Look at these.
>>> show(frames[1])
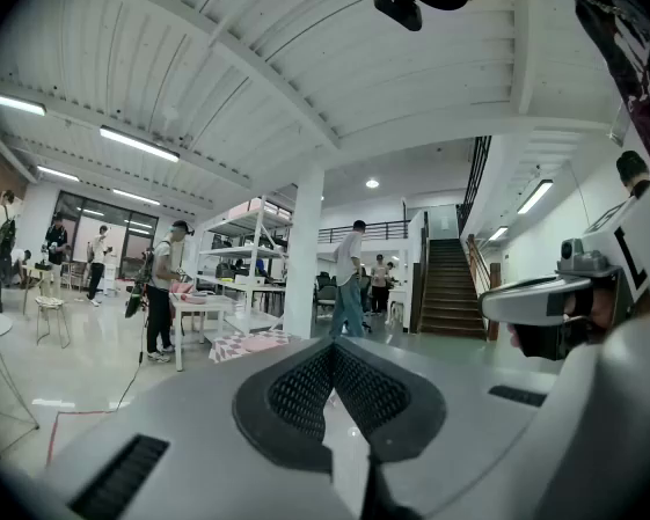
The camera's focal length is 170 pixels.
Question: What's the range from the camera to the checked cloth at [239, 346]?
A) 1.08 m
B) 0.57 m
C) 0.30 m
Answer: A) 1.08 m

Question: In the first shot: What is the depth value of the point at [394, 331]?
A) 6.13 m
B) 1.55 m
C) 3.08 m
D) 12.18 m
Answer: C) 3.08 m

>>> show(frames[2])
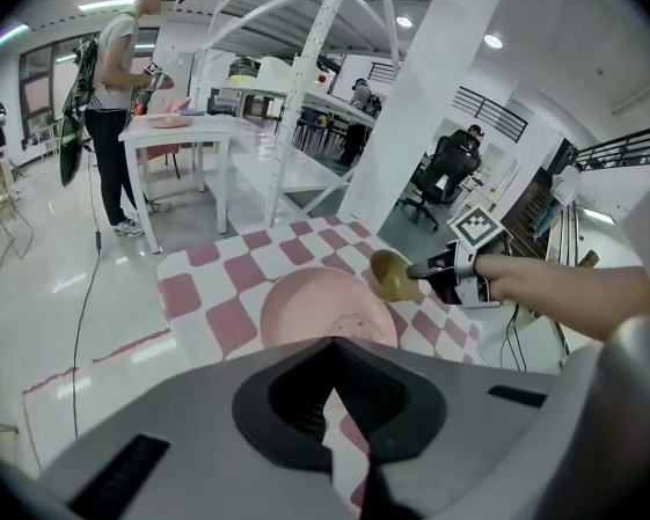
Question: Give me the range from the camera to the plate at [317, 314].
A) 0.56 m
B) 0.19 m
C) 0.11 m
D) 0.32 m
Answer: D) 0.32 m

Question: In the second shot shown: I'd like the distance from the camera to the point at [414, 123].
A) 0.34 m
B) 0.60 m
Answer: B) 0.60 m

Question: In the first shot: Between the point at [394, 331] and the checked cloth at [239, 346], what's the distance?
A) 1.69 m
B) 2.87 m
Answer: B) 2.87 m

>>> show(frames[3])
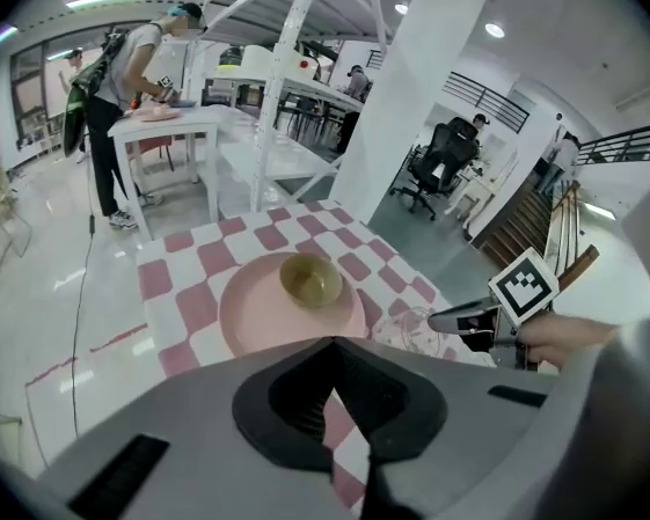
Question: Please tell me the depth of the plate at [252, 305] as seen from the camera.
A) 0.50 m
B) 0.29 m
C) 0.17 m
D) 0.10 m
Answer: B) 0.29 m

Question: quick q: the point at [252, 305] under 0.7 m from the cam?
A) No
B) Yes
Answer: B) Yes

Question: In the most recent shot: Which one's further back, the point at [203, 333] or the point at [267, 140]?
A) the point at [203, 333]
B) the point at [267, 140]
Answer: B) the point at [267, 140]

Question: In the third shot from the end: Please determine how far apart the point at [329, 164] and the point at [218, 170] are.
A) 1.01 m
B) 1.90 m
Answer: B) 1.90 m

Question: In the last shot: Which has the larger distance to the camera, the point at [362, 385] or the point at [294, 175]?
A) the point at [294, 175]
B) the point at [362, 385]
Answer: A) the point at [294, 175]

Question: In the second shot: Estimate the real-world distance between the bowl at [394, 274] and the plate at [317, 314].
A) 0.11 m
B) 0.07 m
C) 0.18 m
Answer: C) 0.18 m

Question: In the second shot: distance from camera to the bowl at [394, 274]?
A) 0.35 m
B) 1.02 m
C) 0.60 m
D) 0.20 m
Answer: A) 0.35 m

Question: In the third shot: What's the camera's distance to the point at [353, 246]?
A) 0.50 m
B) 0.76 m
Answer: A) 0.50 m

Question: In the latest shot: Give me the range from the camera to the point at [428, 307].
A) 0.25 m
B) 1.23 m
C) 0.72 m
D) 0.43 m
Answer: D) 0.43 m

